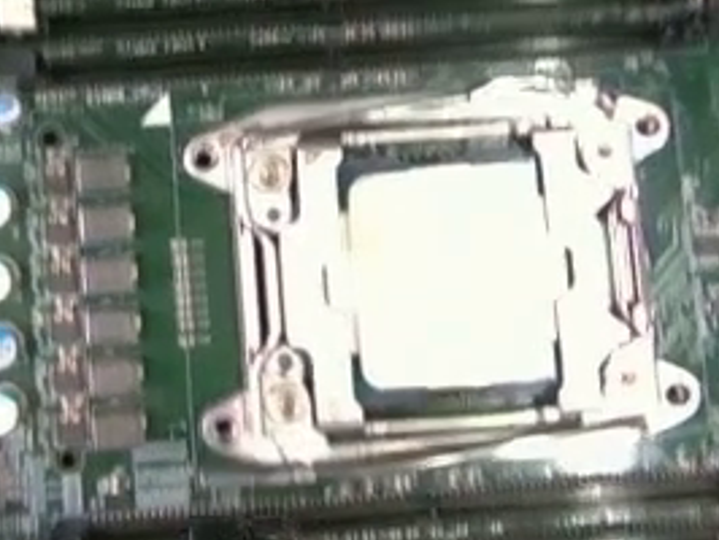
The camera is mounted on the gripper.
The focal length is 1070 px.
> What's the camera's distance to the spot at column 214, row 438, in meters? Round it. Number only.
0.22
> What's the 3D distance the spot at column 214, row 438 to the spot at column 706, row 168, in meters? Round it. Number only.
0.12
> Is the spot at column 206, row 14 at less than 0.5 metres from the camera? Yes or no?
yes
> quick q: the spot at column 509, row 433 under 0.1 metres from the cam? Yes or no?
no
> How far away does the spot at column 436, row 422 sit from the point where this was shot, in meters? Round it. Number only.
0.23
